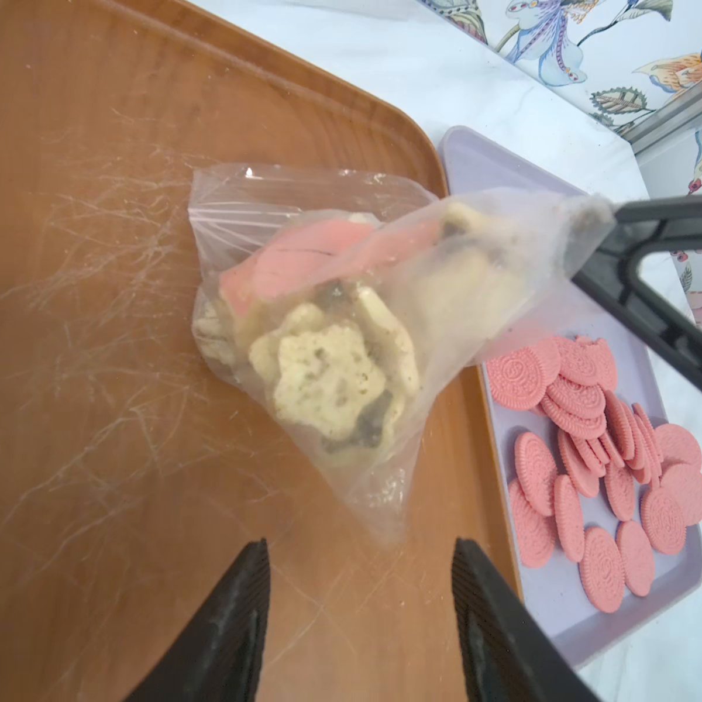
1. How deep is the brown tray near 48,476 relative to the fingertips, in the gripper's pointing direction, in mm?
21 mm.
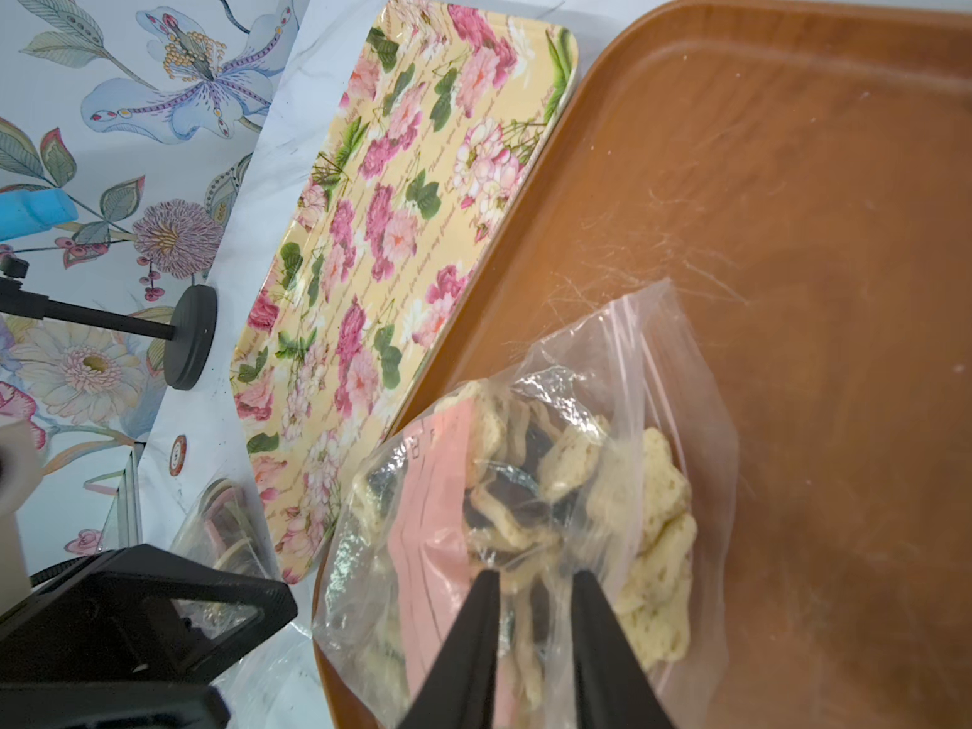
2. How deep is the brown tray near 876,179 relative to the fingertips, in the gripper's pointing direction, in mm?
56 mm.
